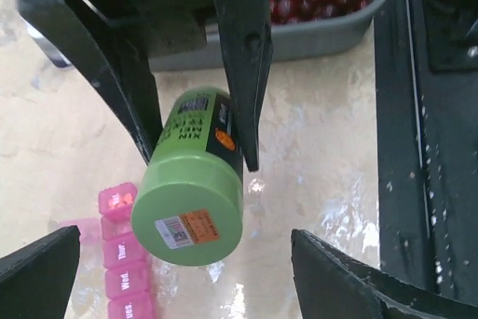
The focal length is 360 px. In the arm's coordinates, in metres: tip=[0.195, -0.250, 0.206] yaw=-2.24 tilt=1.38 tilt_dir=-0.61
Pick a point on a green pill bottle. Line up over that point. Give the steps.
Green pill bottle: at (186, 212)
Going straight down, the gripper lands at: (196, 253)
Offset right in the image ≈ 0.002 m
Offset up in the image ≈ 0.012 m
Image right, in the arm's axes = (cos(yaw), sin(yaw)) = (cos(-2.24), sin(-2.24)) = (-0.620, -0.784)
Image up, in the arm's axes = (-sin(yaw), cos(yaw)) = (0.784, -0.620)
Move = offset right × image right + offset up × image up = 0.002 × (-0.620, -0.784) + 0.012 × (0.784, -0.620) = (0.008, -0.009) m
Goal = tip + move = (0.195, -0.250) + (0.008, -0.009) = (0.203, -0.259) m
Length of the move = √(0.008² + (-0.009)²) = 0.012 m
Already lined up (within 0.02 m)? 0.012 < 0.02, so yes
